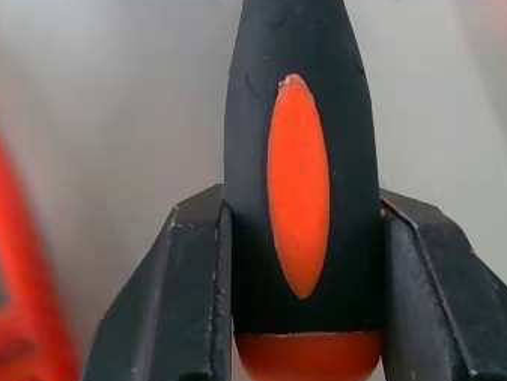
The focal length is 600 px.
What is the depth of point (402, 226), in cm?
7.7
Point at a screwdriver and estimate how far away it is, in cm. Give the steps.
Pixel: (300, 130)
Edges: (226, 112), (368, 101)
Apparent size = √((368 - 226)² + (112 - 101)²) = 142 px
Real size ≈ 2.0 cm
Depth = focal length · real size / apparent size = 600 · 2.0 / 142 = 8.5 cm
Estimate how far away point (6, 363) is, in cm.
8.5
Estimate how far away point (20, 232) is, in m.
0.094
